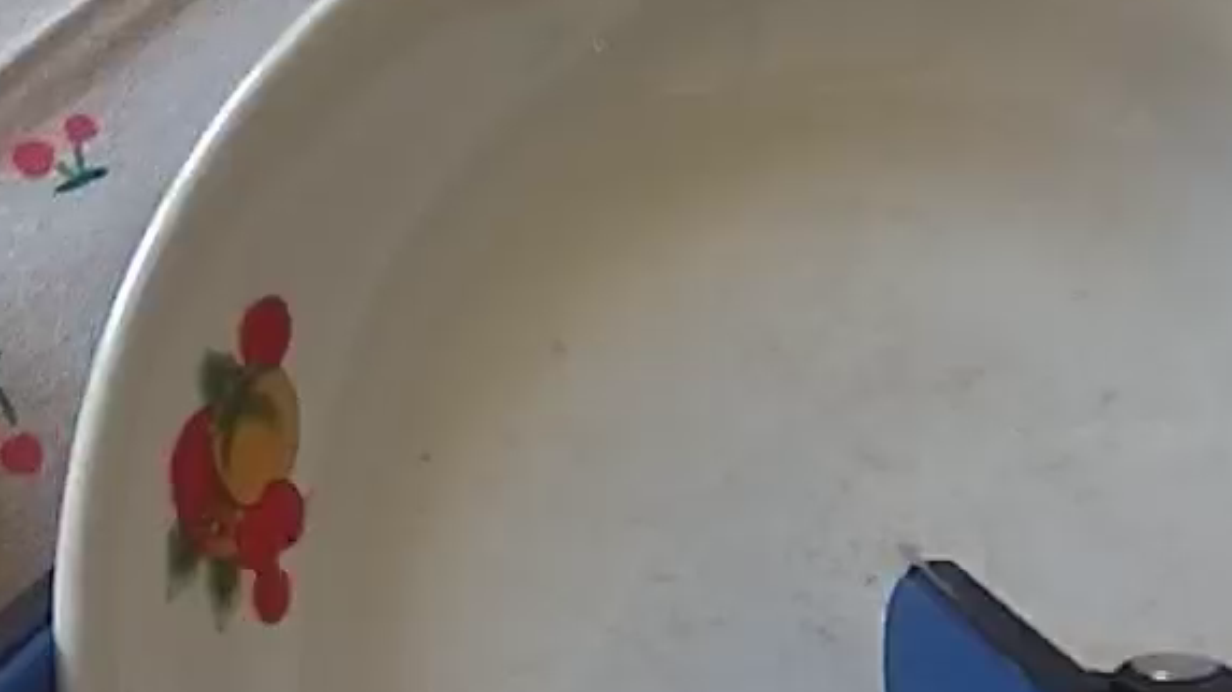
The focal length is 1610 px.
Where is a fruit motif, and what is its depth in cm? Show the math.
Position in the image: (233, 467)
Edge pixels: (233, 603), (240, 319)
Apparent span = √((240 − 233)² + (603 − 319)²) = 284 px
True span ≈ 2.5 cm
Depth = focal length × true span ÷ apparent span = 1610 × 2.5 ÷ 284 = 14.2 cm
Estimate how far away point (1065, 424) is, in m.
0.173
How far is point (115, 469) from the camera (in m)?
0.129
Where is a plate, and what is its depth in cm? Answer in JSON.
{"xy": [757, 213], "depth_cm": 16.9}
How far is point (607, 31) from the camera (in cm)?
15.7
